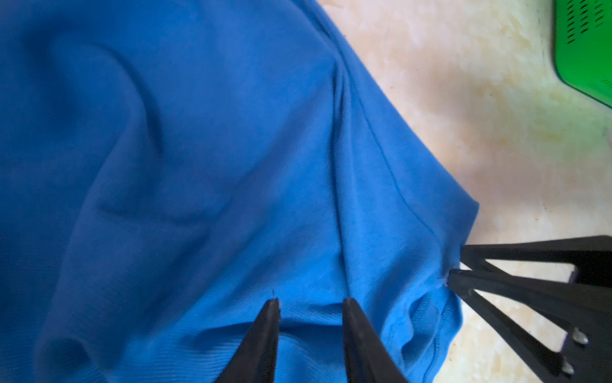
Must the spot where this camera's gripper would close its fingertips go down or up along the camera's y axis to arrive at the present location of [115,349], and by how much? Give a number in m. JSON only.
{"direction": "down", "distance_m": 0.025}

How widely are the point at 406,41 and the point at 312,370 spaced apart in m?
0.260

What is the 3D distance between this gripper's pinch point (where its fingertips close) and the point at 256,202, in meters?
0.072

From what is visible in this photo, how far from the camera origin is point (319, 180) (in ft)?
0.520

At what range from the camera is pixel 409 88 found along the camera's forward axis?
0.200 m

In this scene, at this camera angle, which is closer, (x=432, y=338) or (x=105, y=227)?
(x=105, y=227)

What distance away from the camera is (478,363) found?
0.212 metres

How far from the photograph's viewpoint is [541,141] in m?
0.265

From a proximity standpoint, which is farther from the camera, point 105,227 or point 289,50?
point 289,50

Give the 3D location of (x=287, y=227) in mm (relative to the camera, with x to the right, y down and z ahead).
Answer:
(-15, 25, 151)

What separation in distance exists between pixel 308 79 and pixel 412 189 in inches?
4.70

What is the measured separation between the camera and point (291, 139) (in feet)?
0.492

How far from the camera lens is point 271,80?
15.0 centimetres

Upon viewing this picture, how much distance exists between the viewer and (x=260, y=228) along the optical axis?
0.470 ft

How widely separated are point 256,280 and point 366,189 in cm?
10.1

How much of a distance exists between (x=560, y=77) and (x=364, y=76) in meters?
0.316

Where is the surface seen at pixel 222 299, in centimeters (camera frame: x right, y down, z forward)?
(-5.5, 6.5, 13.6)

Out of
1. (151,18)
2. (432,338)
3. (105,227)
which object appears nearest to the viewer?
(105,227)

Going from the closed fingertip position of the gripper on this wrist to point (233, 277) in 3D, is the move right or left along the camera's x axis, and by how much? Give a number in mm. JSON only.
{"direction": "left", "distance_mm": 48}

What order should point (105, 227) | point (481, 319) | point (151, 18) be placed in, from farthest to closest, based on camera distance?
point (481, 319) → point (151, 18) → point (105, 227)

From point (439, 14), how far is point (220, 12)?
214mm

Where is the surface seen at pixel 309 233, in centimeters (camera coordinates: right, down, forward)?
(0.0, 3.0, 15.6)

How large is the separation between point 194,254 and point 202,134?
7.0 cm

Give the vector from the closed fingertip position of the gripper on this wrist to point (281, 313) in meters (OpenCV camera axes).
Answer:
(-0.018, 0.029, 0.054)

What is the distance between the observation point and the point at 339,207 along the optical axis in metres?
0.158

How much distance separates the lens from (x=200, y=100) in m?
0.137

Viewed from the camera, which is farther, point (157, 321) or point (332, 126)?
point (332, 126)
